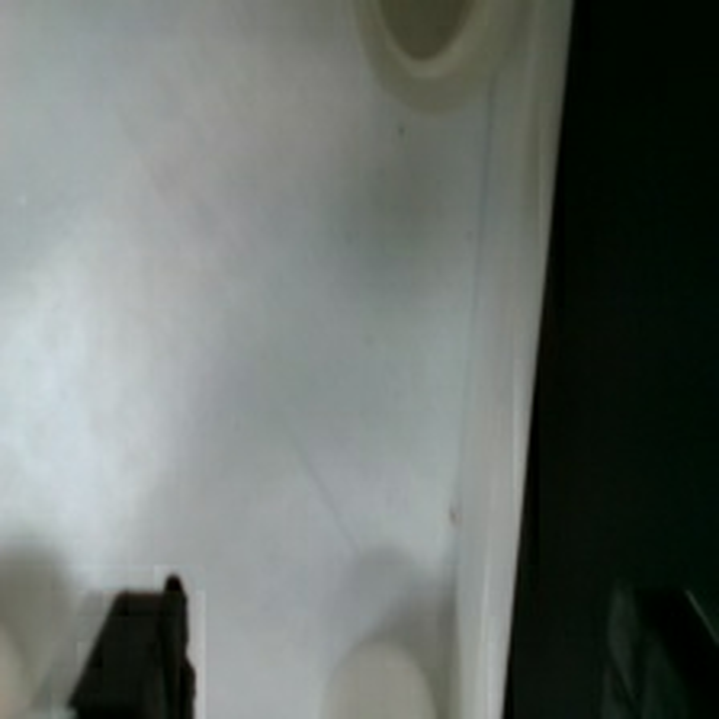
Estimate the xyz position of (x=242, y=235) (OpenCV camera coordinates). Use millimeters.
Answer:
(-31, -17, 128)

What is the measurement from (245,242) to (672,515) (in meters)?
0.125

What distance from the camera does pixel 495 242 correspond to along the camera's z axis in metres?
0.129

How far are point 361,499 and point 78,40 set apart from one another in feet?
0.311

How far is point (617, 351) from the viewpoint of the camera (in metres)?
0.135

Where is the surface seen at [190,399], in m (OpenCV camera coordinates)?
(-0.046, 0.007, 0.136)

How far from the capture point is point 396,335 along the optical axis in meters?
0.133

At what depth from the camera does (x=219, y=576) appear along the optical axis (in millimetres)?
145

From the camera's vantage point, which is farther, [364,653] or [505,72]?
[364,653]

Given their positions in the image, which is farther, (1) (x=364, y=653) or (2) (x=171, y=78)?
(1) (x=364, y=653)

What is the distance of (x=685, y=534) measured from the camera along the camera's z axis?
0.145m

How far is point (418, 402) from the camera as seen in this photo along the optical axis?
13.6 cm

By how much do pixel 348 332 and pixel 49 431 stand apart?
3.22 inches

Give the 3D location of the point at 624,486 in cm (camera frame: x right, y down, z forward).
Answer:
(7.2, 2.1, 14.2)

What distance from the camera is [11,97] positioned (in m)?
0.121

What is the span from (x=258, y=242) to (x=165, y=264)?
2.4cm

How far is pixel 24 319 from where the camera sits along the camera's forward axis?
0.431 feet

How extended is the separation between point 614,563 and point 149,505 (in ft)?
0.433

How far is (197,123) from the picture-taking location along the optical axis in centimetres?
12.3

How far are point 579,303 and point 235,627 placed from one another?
0.355 ft
